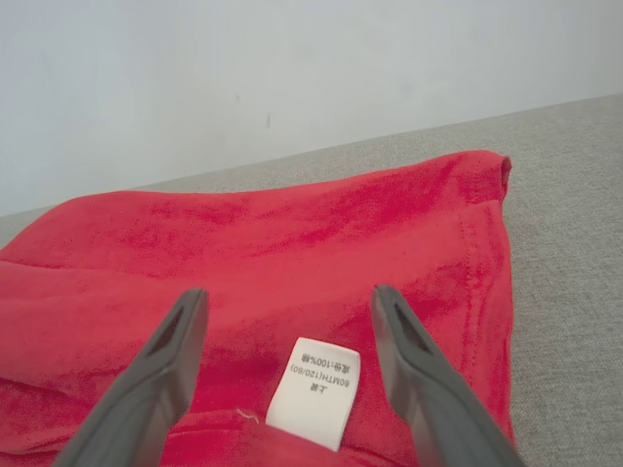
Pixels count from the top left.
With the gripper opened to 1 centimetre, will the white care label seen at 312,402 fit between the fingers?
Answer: No.
